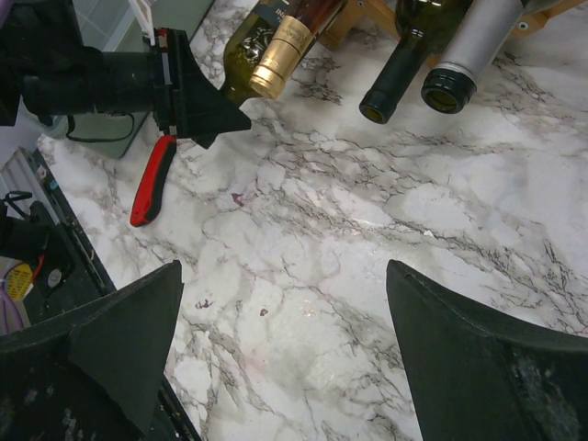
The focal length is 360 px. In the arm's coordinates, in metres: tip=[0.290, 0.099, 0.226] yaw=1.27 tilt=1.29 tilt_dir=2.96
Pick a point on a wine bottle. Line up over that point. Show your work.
Wine bottle: at (450, 86)
Going straight down, the gripper lands at: (387, 324)
Gap right in the picture ≈ 0.081 m
Gap up in the picture ≈ 0.107 m
Picture right, in the arm's axes = (cos(yaw), sin(yaw)) = (cos(1.27), sin(1.27)) = (0.296, 0.955)
Picture up, in the arm's axes = (-sin(yaw), cos(yaw)) = (-0.955, 0.296)
Move = gap right × picture right + gap up × picture up = 0.081 × (0.296, 0.955) + 0.107 × (-0.955, 0.296) = (-0.078, 0.109) m
Target = tip + move = (0.290, 0.099) + (-0.078, 0.109) = (0.212, 0.208) m
Length of the move = √((-0.078)² + 0.109²) = 0.134 m
Lined up already (within 0.02 m)? 0.134 ≥ 0.02, so no
